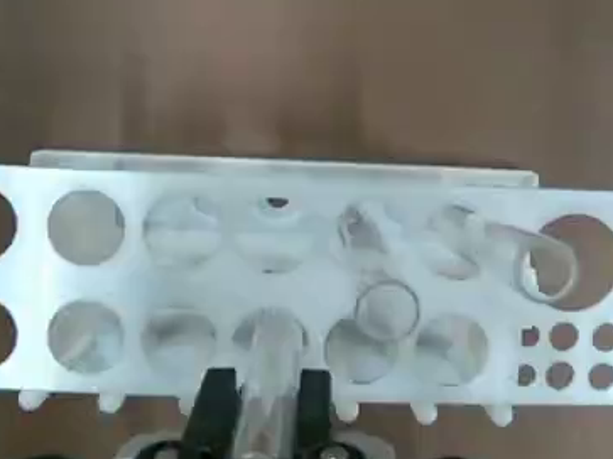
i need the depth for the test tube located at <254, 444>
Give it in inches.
The test tube located at <254, 444> appears at a camera distance of 5.1 in.
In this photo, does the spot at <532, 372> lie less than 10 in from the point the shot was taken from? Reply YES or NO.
YES.
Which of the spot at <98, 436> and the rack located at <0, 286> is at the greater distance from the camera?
When the spot at <98, 436> and the rack located at <0, 286> are compared by camera distance, the farther is the spot at <98, 436>.
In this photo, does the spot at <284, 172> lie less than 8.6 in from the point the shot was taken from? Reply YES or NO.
NO.
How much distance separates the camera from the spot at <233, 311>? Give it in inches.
The spot at <233, 311> lies at roughly 7.9 in from the camera.
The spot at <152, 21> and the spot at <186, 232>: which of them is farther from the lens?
From the camera's viewpoint, the farther of the spot at <152, 21> and the spot at <186, 232> is the spot at <152, 21>.
